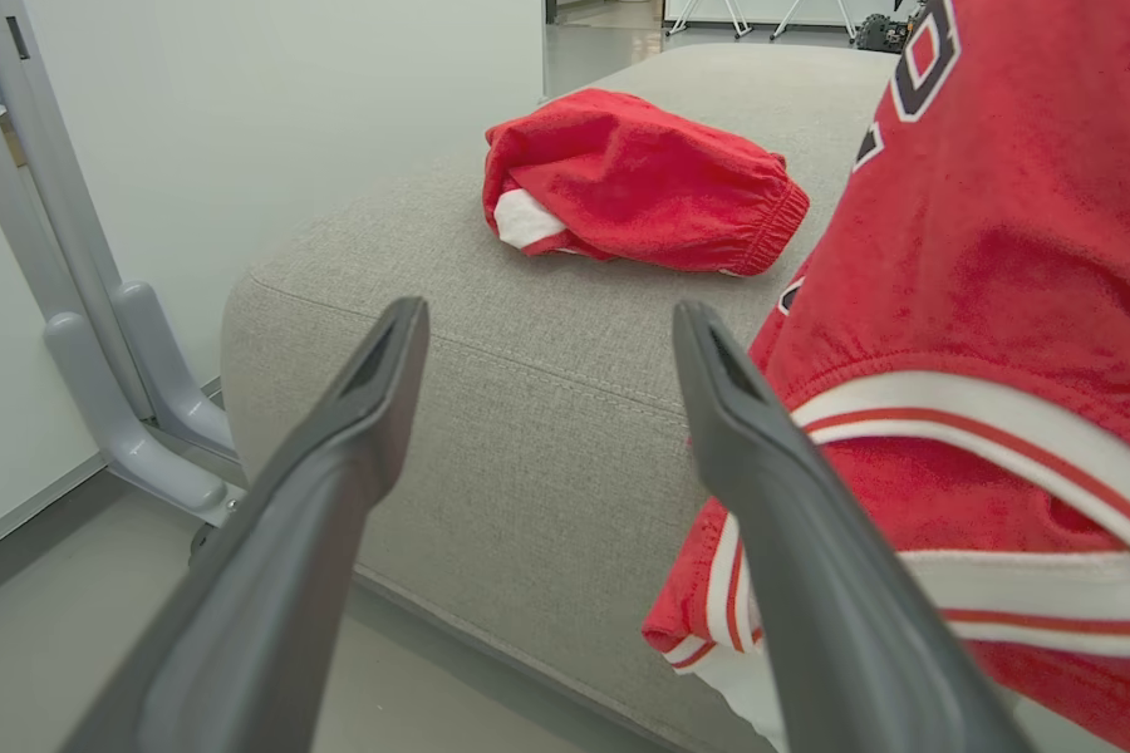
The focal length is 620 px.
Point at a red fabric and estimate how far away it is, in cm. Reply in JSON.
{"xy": [667, 193], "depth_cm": 33.7}
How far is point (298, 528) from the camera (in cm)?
6.6
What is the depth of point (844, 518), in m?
0.07
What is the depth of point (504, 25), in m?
1.14
